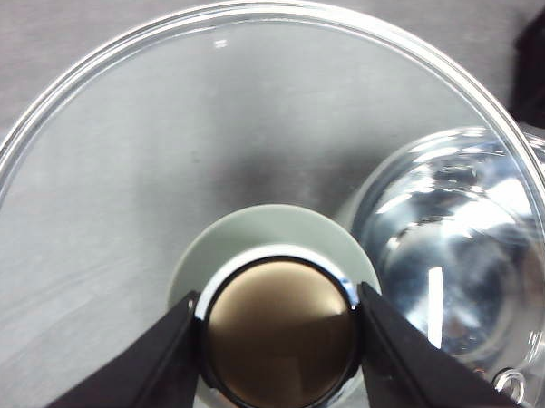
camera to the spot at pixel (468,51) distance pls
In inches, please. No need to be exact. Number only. 21
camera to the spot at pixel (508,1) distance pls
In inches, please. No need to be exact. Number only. 21
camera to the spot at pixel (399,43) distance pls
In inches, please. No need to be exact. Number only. 7
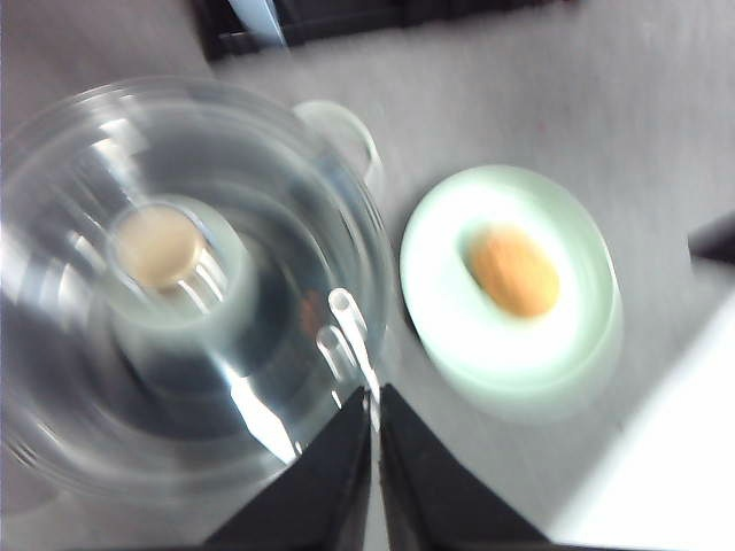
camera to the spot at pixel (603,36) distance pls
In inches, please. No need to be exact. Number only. 23
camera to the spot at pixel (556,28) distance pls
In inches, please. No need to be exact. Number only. 23
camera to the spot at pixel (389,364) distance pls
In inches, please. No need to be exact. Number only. 18
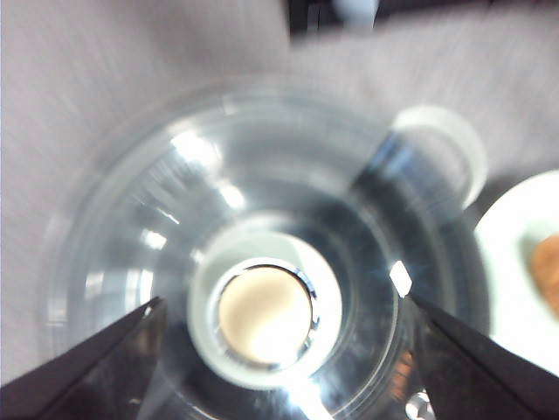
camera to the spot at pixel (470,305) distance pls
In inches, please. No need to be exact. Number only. 9
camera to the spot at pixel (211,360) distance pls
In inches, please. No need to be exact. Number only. 7
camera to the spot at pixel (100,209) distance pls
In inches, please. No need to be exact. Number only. 9
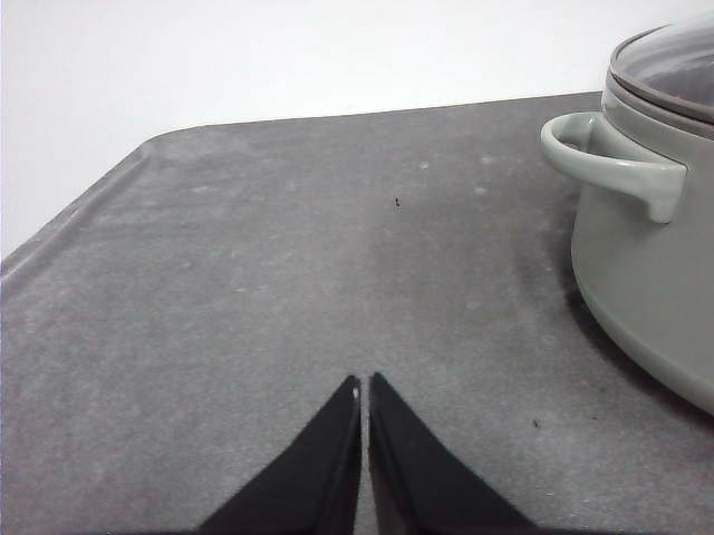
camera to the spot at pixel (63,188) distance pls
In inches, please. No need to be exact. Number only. 31
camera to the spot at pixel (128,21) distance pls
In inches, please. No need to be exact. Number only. 26
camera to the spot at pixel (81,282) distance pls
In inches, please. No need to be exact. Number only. 16
